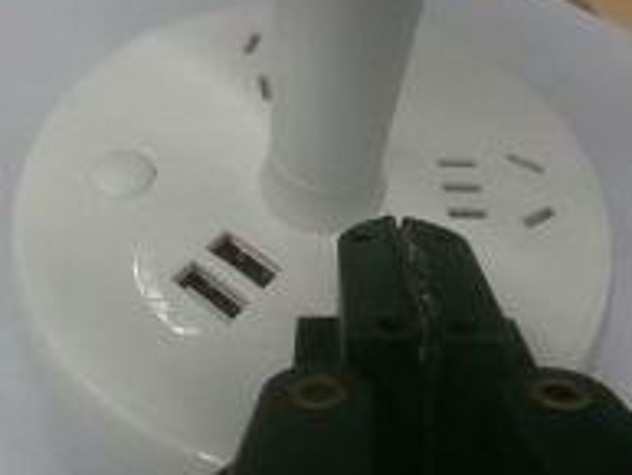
- If I'm looking through this camera, how far away is the round button seen at x=122, y=171 in centimetres?
= 13.6
- Give the depth of pixel x=257, y=162 relative to the camera. (in centimetres)
= 14.0
